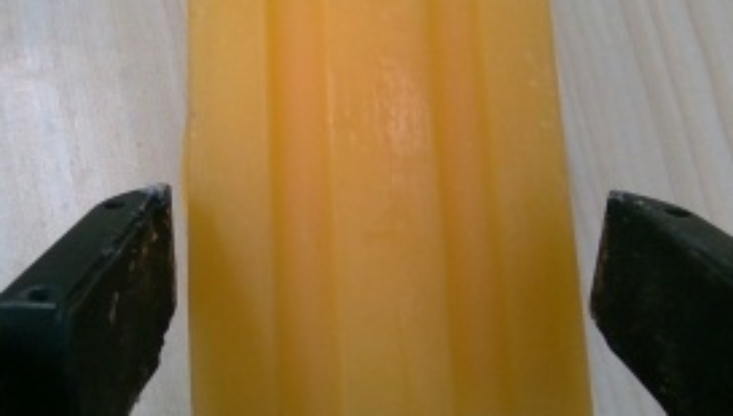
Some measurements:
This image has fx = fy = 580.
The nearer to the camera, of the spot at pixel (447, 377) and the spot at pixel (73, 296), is the spot at pixel (73, 296).
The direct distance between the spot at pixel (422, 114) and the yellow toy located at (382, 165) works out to 0.5 inches.
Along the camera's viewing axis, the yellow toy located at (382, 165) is 4.2 inches out.
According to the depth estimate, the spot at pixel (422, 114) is 4.3 inches from the camera.
